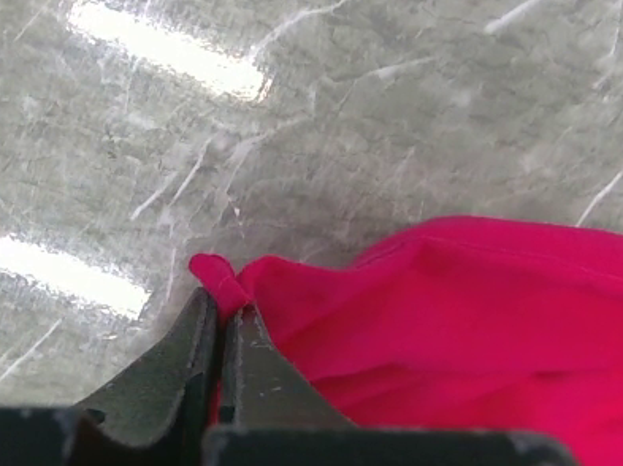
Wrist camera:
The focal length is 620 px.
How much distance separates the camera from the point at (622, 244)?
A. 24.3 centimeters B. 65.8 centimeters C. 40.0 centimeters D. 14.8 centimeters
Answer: A
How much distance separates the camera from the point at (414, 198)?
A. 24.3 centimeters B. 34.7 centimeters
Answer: A
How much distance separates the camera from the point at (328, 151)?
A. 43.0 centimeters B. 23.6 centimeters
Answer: B
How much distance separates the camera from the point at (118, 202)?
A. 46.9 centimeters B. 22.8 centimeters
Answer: B
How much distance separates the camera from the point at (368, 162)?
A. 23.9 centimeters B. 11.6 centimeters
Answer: A
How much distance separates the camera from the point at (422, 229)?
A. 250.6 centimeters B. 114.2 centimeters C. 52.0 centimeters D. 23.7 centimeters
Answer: D
